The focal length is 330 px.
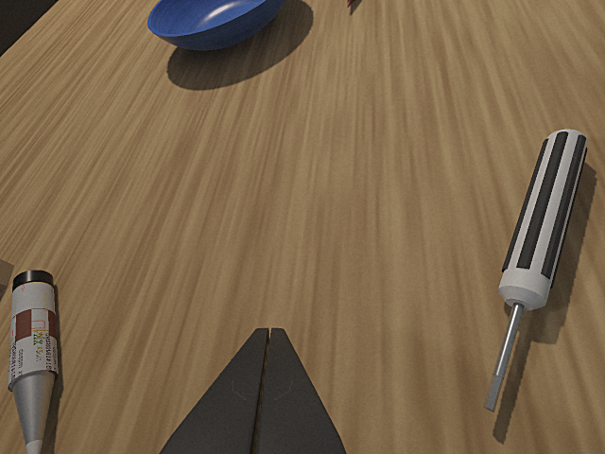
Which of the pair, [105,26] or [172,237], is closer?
[172,237]

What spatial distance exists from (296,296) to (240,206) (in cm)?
6.3

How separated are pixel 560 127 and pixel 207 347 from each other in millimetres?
183

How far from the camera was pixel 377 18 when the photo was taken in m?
0.24

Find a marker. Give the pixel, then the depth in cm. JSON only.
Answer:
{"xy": [32, 353], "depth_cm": 14.3}

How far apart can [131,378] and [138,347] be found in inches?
0.51

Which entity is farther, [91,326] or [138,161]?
[138,161]

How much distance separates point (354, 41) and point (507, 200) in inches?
6.34

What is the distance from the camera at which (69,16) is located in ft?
1.52

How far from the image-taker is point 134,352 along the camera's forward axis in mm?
147

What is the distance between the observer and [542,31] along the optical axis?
18.7 cm

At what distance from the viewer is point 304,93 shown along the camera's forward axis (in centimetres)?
21.6

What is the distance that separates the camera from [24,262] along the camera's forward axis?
20.1cm

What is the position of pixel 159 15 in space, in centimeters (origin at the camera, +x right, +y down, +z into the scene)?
(-12.6, -18.6, 29.2)

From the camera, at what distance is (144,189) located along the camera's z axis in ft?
0.68

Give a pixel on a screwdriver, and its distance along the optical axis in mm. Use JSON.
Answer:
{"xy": [538, 239], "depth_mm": 112}

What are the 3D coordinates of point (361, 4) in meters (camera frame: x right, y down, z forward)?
(0.046, -0.174, 0.259)

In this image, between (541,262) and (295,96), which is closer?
(541,262)

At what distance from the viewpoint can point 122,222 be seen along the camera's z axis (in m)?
0.20

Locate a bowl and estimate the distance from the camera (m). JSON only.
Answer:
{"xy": [207, 16], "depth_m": 0.314}
